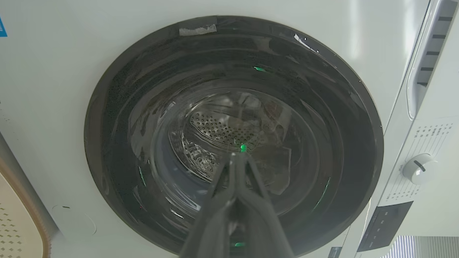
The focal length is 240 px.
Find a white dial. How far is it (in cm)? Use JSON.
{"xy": [420, 168], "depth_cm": 43.1}
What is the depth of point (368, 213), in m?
0.508
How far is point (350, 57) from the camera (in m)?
0.347
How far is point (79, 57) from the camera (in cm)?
37.3
